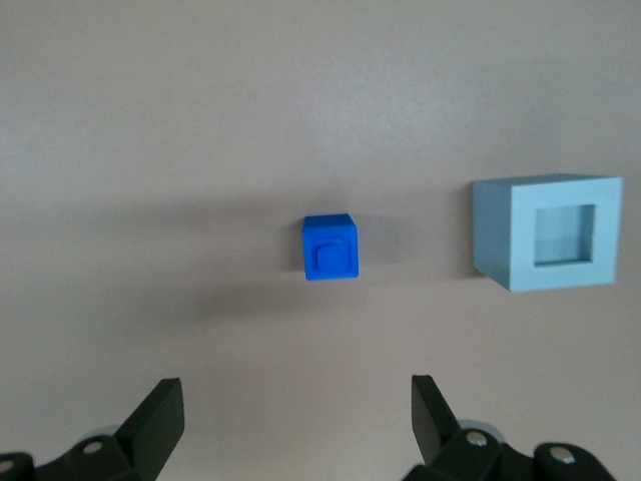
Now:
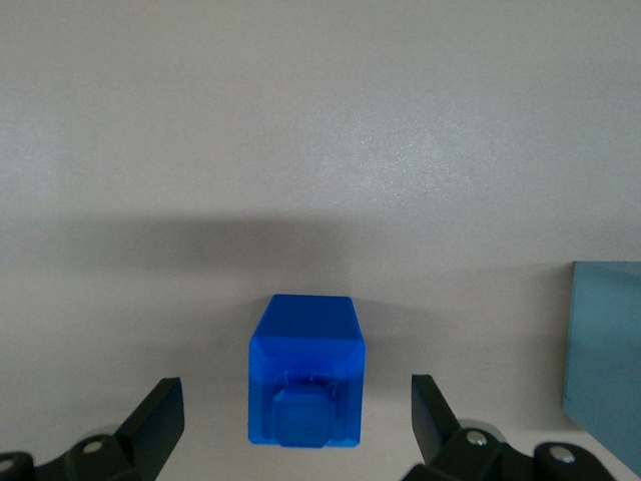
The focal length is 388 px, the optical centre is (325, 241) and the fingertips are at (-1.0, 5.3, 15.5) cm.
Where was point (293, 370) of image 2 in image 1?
[325, 241]
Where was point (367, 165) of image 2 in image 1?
[350, 138]
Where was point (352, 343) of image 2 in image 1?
[351, 226]
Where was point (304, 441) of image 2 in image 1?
[332, 274]
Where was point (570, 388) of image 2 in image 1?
[476, 253]
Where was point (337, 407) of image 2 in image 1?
[346, 257]
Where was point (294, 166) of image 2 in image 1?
[310, 142]
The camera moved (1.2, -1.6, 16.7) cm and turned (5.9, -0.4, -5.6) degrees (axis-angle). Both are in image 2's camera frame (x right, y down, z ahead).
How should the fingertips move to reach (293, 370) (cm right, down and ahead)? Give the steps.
Same point in image 1: (325, 241)
Lens distortion: small
Without the rotation = (325, 241) rotated by (-5.9, 0.4, 5.6) degrees = (326, 281)
Parallax in y = 281 - 370 = -89 px
Pixels from centre = 281 - 241 = 40 px
Depth = (focal length × move down - pixels from centre × move ahead) / parallax = (388 × (-1.6) - 40 × 16.7) / (-89) = (-620.8 - 668) / (-89) = -1288.8 / (-89) = 14.5 cm
Right of the camera = (x - centre x) × depth / focal length = (293 - 325) × 14.5 / 388 = -1.2 cm
Down from the camera = (y - centre y) × depth / focal length = (370 - 241) × 14.5 / 388 = 4.8 cm
Offset = (right, down, depth) - fingertips = (-1.2, 4.8, 14.5) - (-1.0, 5.3, 15.5) = (-0.2, -0.5, -1.0) cm
Is that point where the fingertips would close? yes
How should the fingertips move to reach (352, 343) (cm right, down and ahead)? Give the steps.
Same point in image 1: (351, 226)
Lens distortion: small
Without the rotation = (351, 226) rotated by (-5.9, 0.4, 5.6) degrees = (353, 269)
Parallax in y = 269 - 343 = -74 px
Pixels from centre = 269 - 241 = 28 px
Depth = (focal length × move down - pixels from centre × move ahead) / parallax = (388 × (-1.6) - 28 × 16.7) / (-74) = (-620.8 - 467.6) / (-74) = -1088.4 / (-74) = 14.7 cm
Right of the camera = (x - centre x) × depth / focal length = (352 - 325) × 14.7 / 388 = 1.0 cm
Down from the camera = (y - centre y) × depth / focal length = (343 - 241) × 14.7 / 388 = 3.9 cm
Offset = (right, down, depth) - fingertips = (1.0, 3.9, 14.7) - (-1.0, 5.3, 15.5) = (2.0, -1.4, -0.8) cm
Is that point where the fingertips would close? maybe
